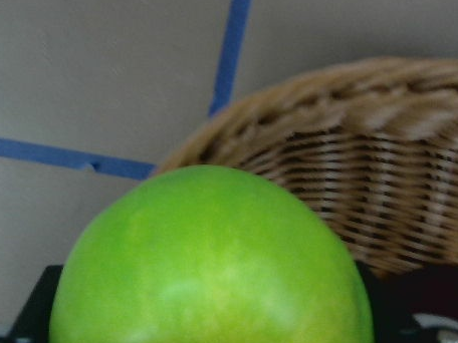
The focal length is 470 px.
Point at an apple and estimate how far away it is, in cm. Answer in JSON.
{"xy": [208, 257], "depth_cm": 13.1}
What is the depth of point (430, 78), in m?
0.171
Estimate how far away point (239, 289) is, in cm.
12.8
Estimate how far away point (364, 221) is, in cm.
24.1
